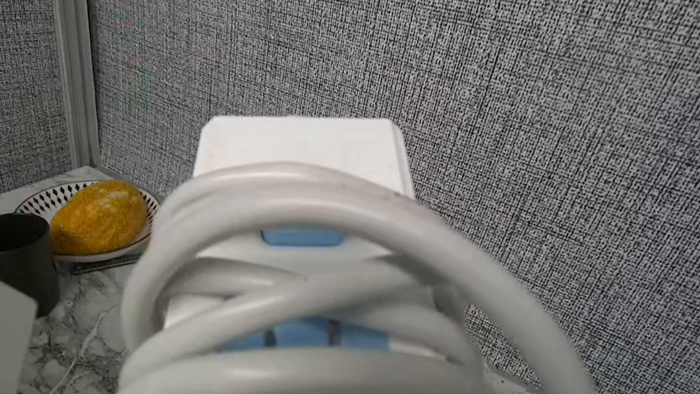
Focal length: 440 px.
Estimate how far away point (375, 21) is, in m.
0.535
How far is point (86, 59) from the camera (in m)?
0.830
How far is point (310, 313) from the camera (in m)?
0.071
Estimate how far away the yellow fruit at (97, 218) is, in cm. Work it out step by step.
True size ~ 9.5 cm
Endpoints: (92, 185), (103, 252)
Size in pixels = sqrt((103 - 92)**2 + (252 - 185)**2) = 68 px
Depth = focal length * true size / size in pixels = 440 * 9.5 / 68 = 61.5 cm
